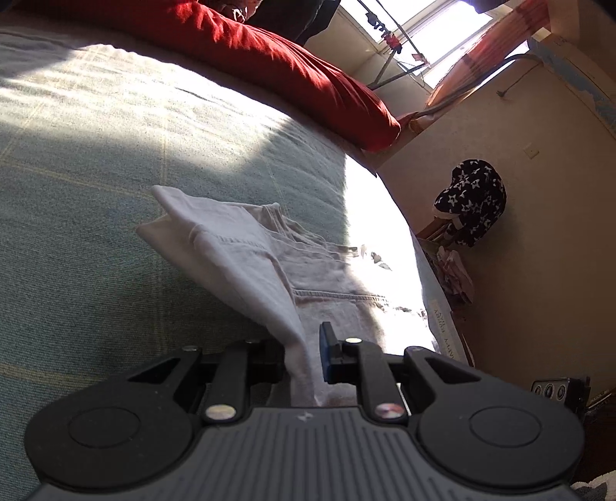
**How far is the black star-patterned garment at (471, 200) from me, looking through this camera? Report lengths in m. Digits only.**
1.162

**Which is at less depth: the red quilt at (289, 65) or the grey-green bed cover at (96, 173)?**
grey-green bed cover

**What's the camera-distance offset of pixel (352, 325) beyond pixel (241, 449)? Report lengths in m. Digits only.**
0.249

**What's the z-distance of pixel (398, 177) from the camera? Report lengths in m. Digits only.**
1.841

